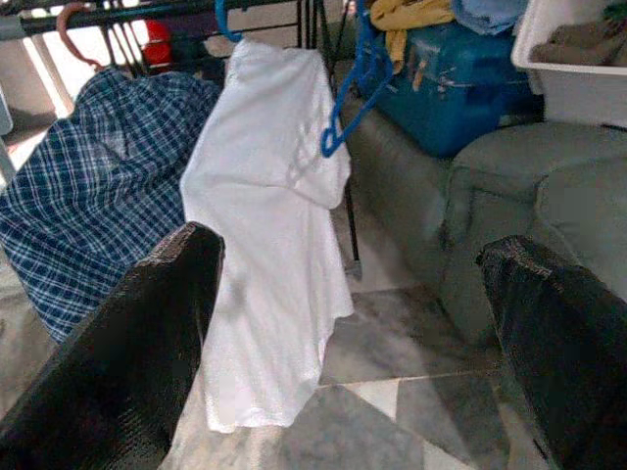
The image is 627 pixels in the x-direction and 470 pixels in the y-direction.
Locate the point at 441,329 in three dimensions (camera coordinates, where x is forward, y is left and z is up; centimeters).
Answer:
(102.1, -32.4, -26.0)

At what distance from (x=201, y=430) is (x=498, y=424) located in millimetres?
631

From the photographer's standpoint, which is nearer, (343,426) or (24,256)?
(24,256)

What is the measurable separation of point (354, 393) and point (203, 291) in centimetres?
88.9

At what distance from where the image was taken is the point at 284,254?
64.2cm

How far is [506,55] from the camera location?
74.7cm

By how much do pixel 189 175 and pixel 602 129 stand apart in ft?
2.20

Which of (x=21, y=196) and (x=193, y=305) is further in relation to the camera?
(x=21, y=196)

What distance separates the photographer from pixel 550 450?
7.4 cm

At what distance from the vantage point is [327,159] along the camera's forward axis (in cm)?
70.2

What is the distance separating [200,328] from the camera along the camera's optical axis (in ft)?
0.28

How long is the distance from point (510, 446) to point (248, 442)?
20.98 inches

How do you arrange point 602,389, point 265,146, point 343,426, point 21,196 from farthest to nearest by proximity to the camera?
point 343,426 > point 265,146 > point 21,196 > point 602,389

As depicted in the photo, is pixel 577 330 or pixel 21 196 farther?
pixel 21 196

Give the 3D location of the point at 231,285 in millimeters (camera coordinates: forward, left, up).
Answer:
(532, 114, -75)

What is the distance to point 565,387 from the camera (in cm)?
6.9

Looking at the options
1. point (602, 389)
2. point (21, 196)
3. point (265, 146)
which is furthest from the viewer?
point (265, 146)

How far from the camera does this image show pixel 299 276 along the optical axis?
68.8cm

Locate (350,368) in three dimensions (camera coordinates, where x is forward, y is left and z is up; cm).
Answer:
(94.9, -8.1, -33.6)

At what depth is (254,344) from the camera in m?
0.59

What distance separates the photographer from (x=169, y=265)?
74mm

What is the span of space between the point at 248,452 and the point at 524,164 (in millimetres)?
755
